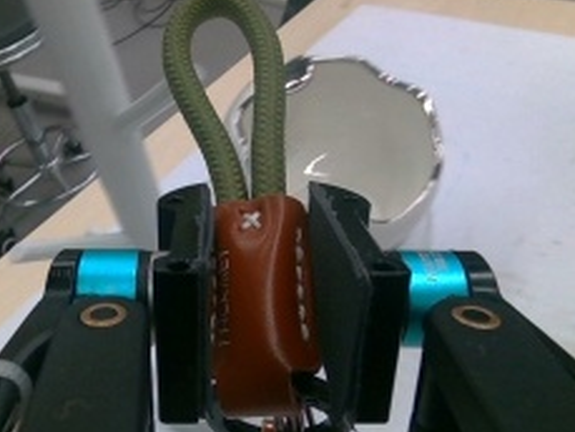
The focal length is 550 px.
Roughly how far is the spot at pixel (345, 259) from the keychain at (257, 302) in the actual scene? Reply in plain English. The actual distance between the spot at pixel (345, 259) and the keychain at (257, 302) is close to 1.9 centimeters.
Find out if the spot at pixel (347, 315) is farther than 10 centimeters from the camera no
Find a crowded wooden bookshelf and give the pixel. The camera can't see the crowded wooden bookshelf from here.
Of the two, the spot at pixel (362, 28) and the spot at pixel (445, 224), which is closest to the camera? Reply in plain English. Looking at the spot at pixel (362, 28) and the spot at pixel (445, 224), what sits nearer the lens is the spot at pixel (445, 224).
